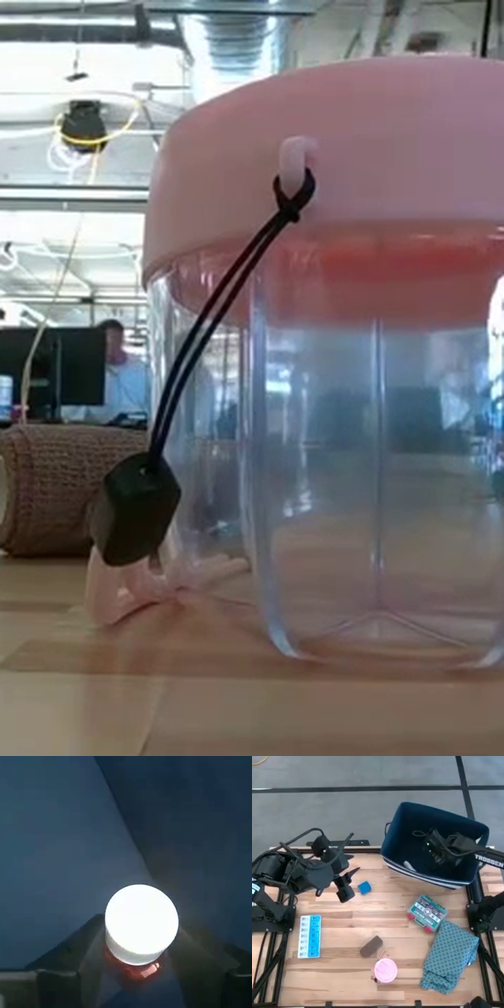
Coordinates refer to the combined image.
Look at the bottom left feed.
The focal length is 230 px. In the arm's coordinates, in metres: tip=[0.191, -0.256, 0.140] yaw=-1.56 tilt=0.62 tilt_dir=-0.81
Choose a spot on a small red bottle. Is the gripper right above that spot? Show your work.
Small red bottle: at (139, 928)
Spot straight below the gripper: (63, 908)
Error right in the image ≈ -0.012 m, after correcting for the viewing angle (in raw pixels, the point is right of the landing spot)
Error up in the image ≈ 0.000 m
Image right, in the arm's axes = (cos(yaw), sin(yaw)) = (cos(-1.56), sin(-1.56)) = (0.011, -1.000)
Image up, in the arm's axes = (-sin(yaw), cos(yaw)) = (1.000, 0.011)
Move = error right × image right + error up × image up = -0.012 × (0.011, -1.000) + 0.000 × (1.000, 0.011) = (0.000, 0.012) m
New position = tip + move = (0.191, -0.256) + (0.000, 0.012) = (0.191, -0.244) m
Distance to move = √(0.000² + 0.012²) = 0.012 m
Lined up (within 0.02 m)? 0.012 < 0.02, so yes
